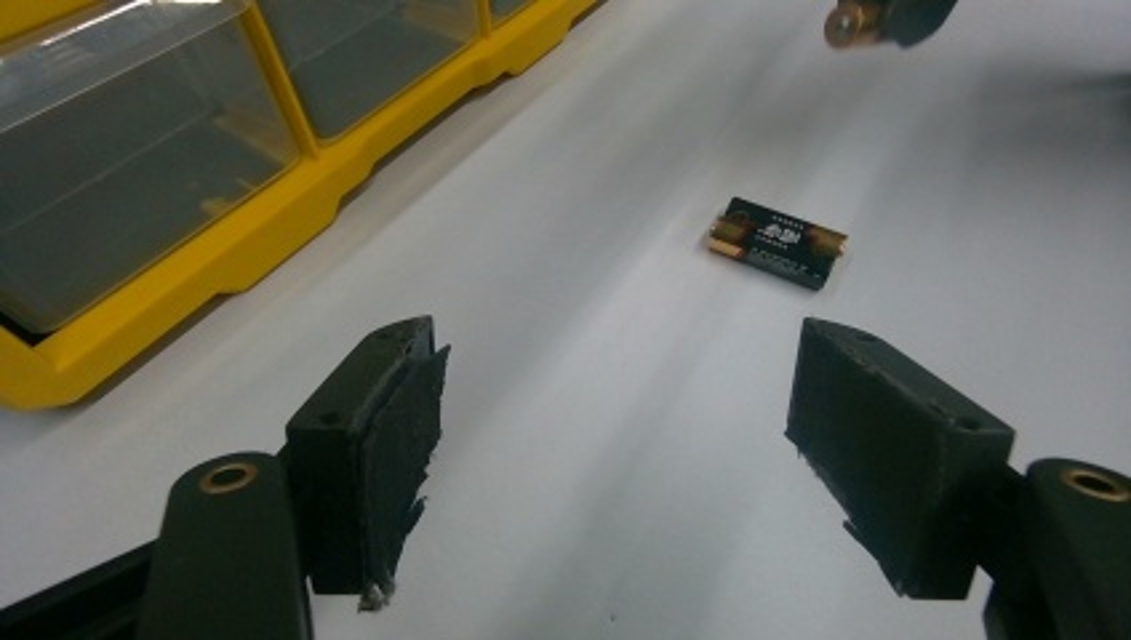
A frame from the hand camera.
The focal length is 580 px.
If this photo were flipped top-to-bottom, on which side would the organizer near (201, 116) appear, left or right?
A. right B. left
B.
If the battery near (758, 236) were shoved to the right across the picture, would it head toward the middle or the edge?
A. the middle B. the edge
B.
